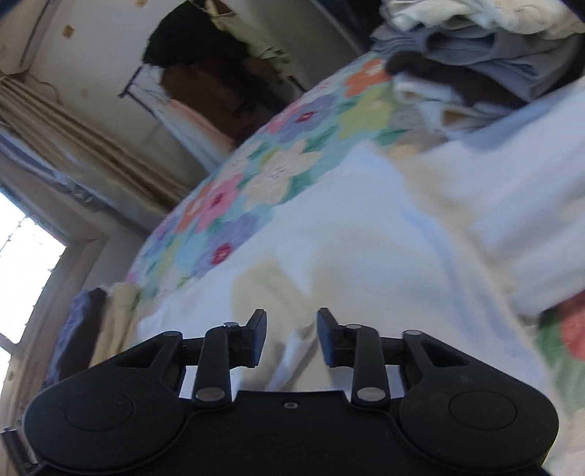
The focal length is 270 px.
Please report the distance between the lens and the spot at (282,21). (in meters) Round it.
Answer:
0.83 m
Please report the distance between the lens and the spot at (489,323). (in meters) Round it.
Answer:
0.11 m
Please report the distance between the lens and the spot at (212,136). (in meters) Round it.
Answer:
0.96 m
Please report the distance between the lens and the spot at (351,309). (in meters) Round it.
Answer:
0.19 m
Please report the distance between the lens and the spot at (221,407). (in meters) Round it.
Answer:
0.05 m
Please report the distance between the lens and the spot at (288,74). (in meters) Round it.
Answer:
0.86 m
